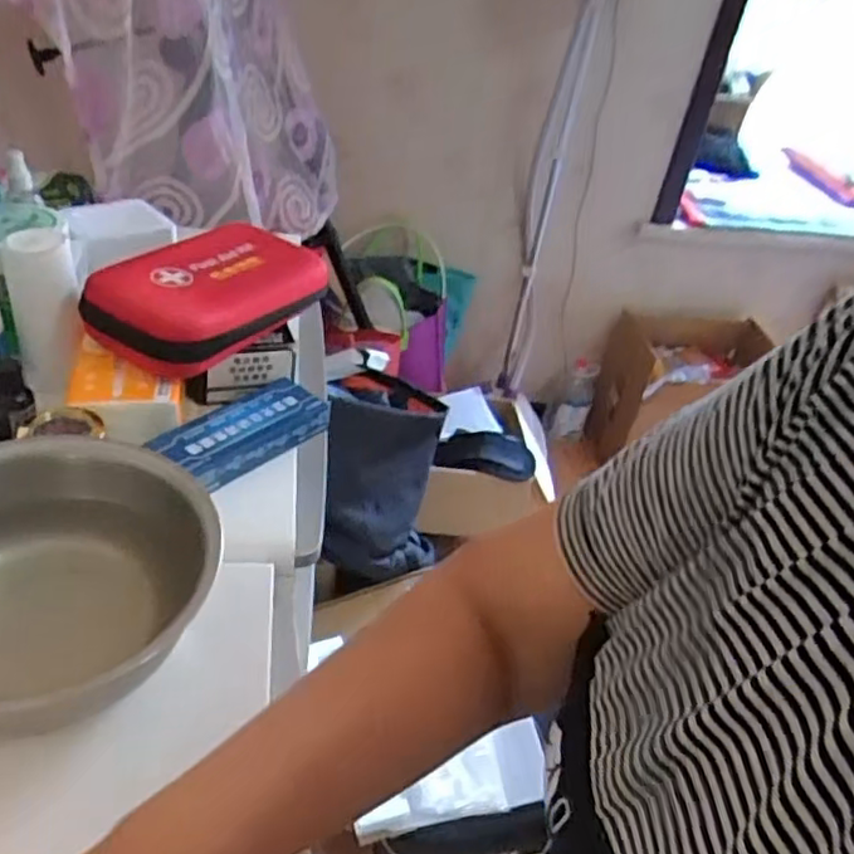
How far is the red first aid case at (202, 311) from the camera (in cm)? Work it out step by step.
Edges: (94, 338), (323, 257)
True span ≈ 21.1 cm
Span in pixels = sqrt((323 - 94)^2 + (338 - 257)^2) = 243 px
Focal length ≈ 770 px
Depth = focal length * true span / span in pixels = 770 * 21.1 / 243 = 66.9 cm
